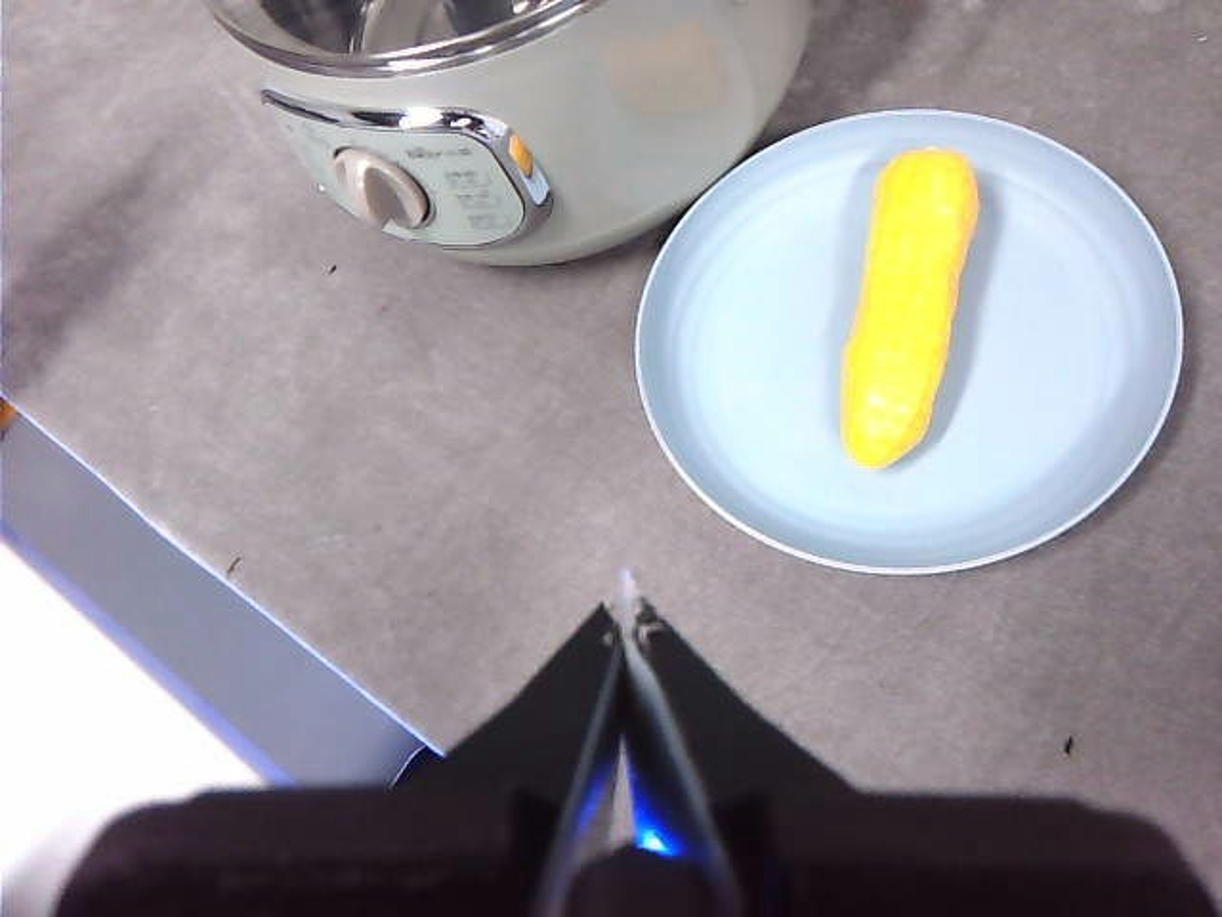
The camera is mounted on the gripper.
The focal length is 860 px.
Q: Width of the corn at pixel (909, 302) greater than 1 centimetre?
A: yes
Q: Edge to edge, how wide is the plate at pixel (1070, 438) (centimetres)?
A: 19.9
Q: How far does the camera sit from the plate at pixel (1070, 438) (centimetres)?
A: 32.0
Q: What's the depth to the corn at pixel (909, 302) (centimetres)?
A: 31.9
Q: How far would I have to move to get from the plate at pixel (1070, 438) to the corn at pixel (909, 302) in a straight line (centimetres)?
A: 7.8
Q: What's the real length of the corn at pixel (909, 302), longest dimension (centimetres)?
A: 12.7
